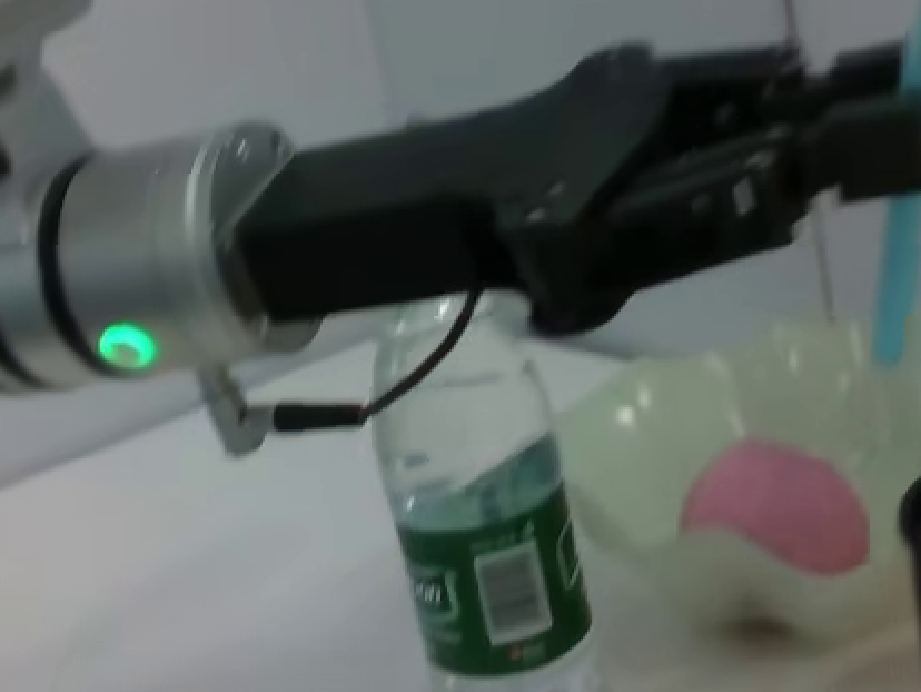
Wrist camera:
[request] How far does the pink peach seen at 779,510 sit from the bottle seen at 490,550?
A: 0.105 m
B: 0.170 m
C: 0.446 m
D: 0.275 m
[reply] A
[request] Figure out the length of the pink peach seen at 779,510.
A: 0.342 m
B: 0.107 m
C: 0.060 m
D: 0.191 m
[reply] C
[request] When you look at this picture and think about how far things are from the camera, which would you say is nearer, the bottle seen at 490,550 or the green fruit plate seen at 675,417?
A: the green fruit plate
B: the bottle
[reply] B
